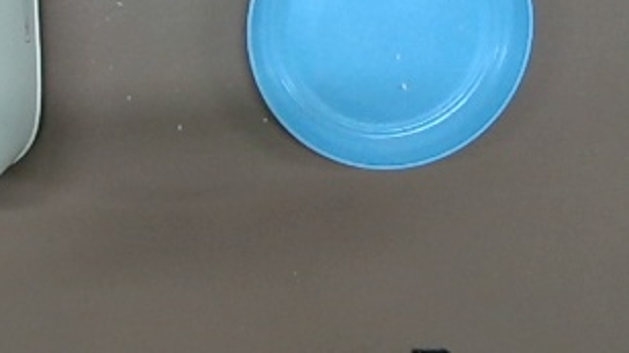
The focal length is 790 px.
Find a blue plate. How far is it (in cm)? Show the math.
Position in the image: (389, 33)
Endpoints: (248, 26), (531, 26)
Span in pixels = 531 - 248 = 283 px
Real span ≈ 19.8 cm
Distance = focal length * real span / span in pixels = 790 * 19.8 / 283 = 55.3 cm
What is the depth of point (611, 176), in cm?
59.0
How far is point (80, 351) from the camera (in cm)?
60.9
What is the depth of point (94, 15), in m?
0.566
